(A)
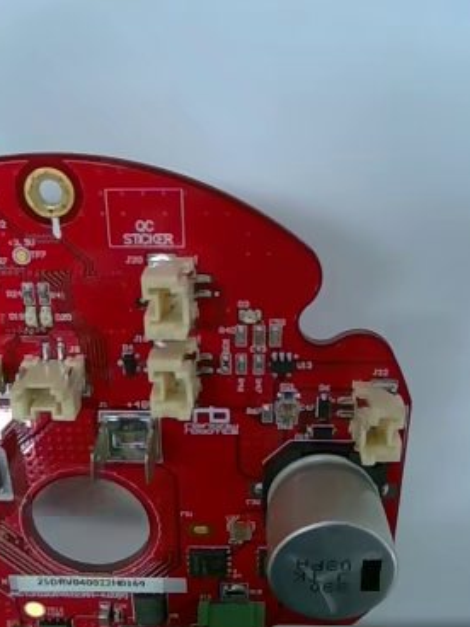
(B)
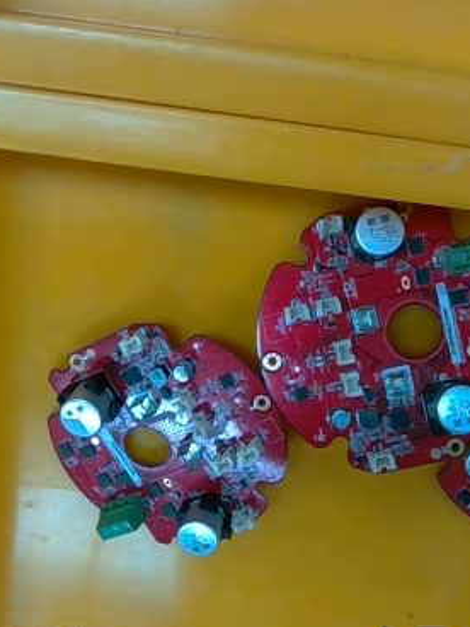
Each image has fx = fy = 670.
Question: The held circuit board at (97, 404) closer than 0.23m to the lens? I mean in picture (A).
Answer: yes

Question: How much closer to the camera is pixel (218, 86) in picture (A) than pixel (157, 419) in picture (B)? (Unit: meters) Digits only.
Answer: 0.143

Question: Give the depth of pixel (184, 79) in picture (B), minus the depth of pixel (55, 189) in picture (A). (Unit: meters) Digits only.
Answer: 0.064

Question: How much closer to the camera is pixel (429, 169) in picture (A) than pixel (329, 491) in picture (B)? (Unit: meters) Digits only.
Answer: 0.154

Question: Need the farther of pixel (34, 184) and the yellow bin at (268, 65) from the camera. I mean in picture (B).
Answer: pixel (34, 184)

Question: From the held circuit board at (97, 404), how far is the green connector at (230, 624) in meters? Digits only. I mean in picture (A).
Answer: 0.041

